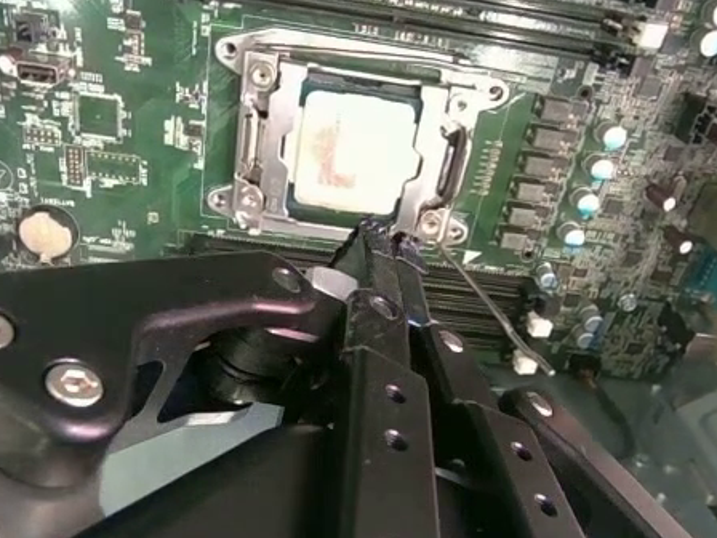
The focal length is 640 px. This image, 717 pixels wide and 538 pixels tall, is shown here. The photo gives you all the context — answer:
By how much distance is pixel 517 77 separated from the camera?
8.90 inches

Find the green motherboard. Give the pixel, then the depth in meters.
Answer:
(114,125), 0.229 meters

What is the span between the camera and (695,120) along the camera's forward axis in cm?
22.6

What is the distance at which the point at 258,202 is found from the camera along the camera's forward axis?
240mm

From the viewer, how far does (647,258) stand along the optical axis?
266 millimetres

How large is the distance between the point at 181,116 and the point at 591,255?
17.0cm

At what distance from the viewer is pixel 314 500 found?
7.4 centimetres

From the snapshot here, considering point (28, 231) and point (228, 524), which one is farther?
point (28, 231)

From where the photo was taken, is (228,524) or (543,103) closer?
(228,524)

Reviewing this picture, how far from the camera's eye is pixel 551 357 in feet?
0.953

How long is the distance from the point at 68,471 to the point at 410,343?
0.239ft

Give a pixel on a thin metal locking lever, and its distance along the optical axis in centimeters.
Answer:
[509, 330], 26.3 centimeters

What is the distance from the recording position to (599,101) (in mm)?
232

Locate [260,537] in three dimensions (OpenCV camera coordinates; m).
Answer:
(-0.011, 0.029, 0.066)

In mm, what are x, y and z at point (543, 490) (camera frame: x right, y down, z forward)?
(25, 30, 86)

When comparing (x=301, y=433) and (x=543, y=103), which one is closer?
(x=301, y=433)

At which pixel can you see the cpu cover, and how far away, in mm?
(253, 128), 225 mm

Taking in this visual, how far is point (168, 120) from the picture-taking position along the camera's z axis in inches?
9.01

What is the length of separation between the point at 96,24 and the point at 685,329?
0.821 ft

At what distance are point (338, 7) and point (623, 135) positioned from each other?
109 millimetres
